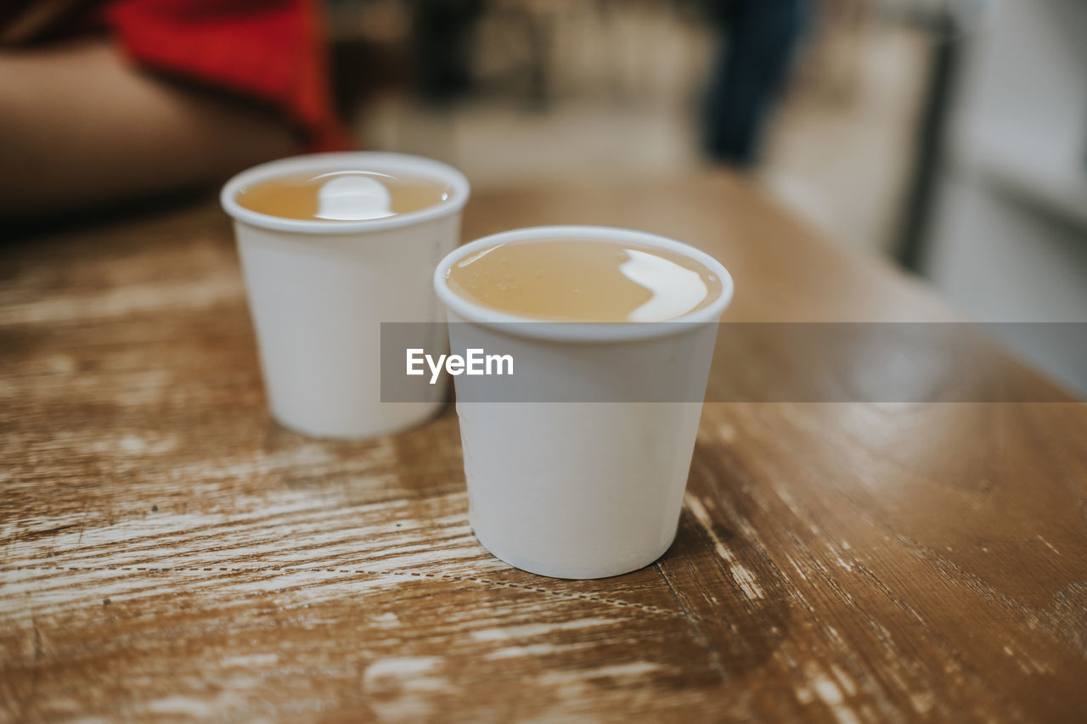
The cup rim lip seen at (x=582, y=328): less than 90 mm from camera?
No.
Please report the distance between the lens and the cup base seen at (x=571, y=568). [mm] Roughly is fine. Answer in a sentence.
Measured from the camera, the cup base seen at (x=571, y=568) is 262 mm away.
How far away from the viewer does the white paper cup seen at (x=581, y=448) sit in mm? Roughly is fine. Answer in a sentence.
Relative to the camera, the white paper cup seen at (x=581, y=448) sits at a depth of 246 mm.
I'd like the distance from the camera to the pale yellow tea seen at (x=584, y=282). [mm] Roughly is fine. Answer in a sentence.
Relative to the camera, the pale yellow tea seen at (x=584, y=282) sits at a depth of 258 mm.
